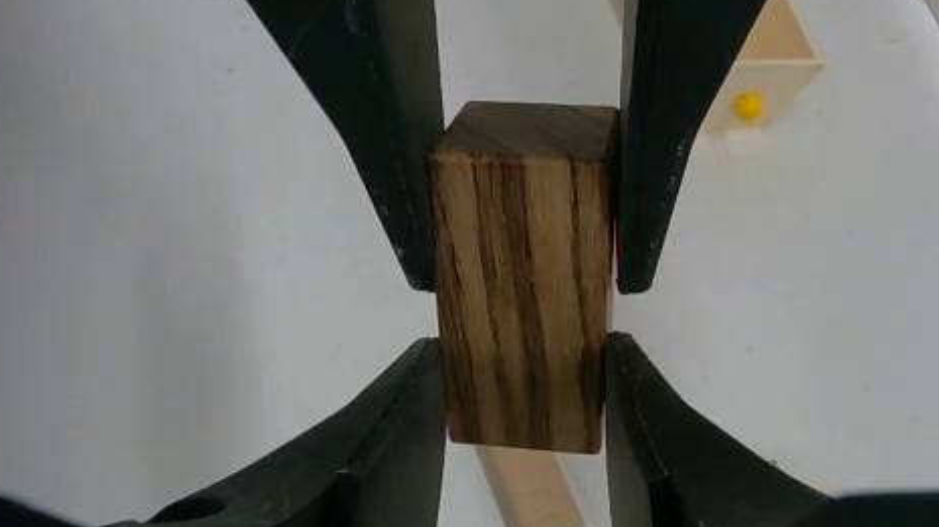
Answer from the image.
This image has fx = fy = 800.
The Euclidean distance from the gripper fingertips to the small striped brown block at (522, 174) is 0.037 metres.
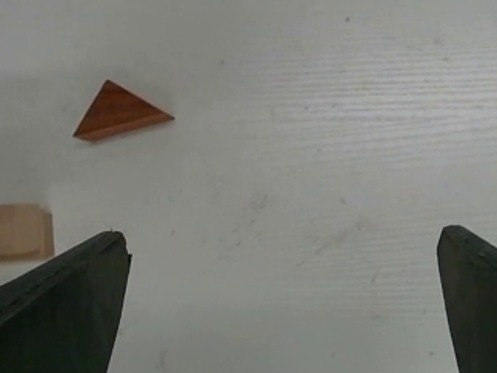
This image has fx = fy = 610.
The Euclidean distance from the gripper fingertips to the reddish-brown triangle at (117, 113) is 0.255 metres.
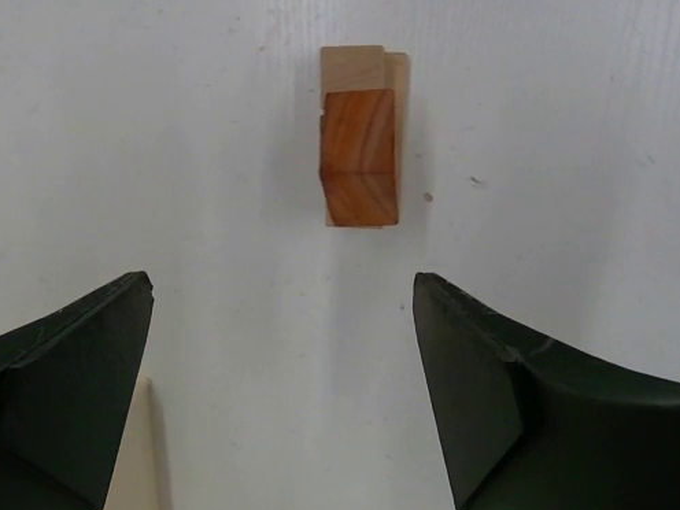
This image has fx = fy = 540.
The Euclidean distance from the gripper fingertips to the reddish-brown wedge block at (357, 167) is 0.088 metres.
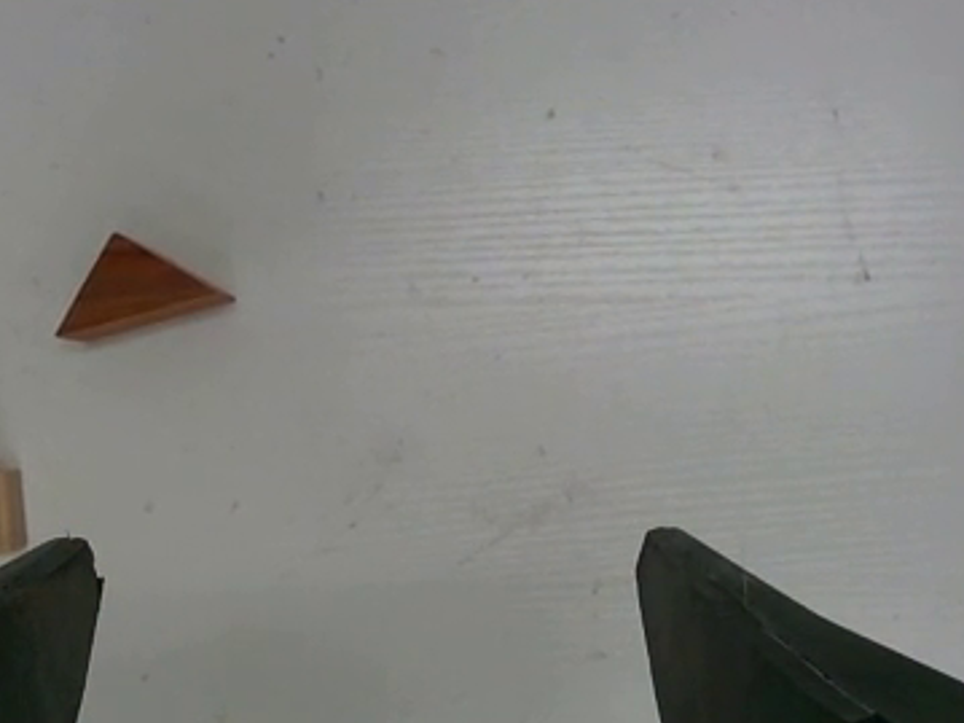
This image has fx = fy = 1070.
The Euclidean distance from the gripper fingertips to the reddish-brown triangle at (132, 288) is 0.235 metres.
